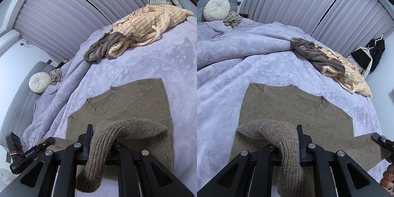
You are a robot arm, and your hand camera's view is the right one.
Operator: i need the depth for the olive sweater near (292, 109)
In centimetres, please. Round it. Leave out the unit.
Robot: 29
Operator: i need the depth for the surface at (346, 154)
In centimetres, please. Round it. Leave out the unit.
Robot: 6
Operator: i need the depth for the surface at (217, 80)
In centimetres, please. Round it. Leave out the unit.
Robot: 23
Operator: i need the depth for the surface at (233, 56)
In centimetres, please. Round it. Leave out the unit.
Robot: 29
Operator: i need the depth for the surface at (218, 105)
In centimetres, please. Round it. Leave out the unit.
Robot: 19
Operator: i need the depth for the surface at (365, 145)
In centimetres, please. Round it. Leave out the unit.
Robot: 18
